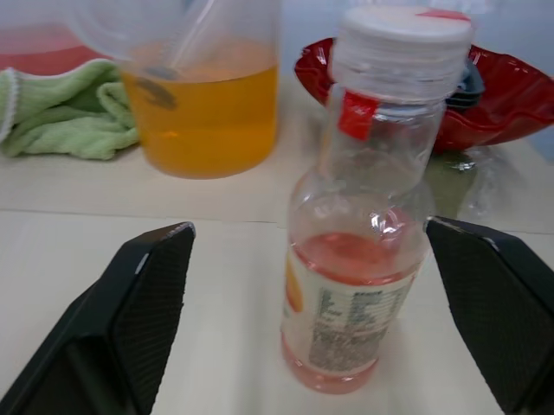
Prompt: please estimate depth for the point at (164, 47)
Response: 268 mm.

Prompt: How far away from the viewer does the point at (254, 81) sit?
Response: 322 mm.

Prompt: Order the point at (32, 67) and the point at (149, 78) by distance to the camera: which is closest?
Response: The point at (149, 78).

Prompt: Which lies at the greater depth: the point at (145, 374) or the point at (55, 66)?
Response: The point at (55, 66).

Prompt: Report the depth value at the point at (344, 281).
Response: 132 mm.

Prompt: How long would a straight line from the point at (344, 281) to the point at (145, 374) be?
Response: 83 mm.

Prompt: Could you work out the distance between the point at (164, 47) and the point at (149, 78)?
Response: 32 mm.

